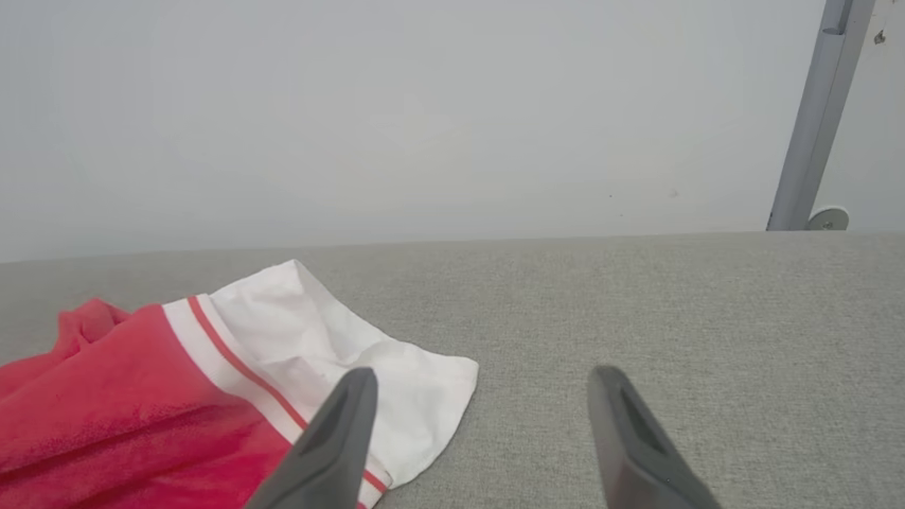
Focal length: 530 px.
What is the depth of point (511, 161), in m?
0.559
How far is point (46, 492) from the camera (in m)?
0.203
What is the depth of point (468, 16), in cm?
47.4
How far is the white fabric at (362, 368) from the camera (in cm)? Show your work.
True span ≈ 12.5 cm
Opposite edges: (248, 277), (450, 439)
Apparent span = √((450 − 248)² + (439 − 277)²) = 259 px
Distance = focal length × true span / apparent span = 530 × 12.5 / 259 = 25.6 cm
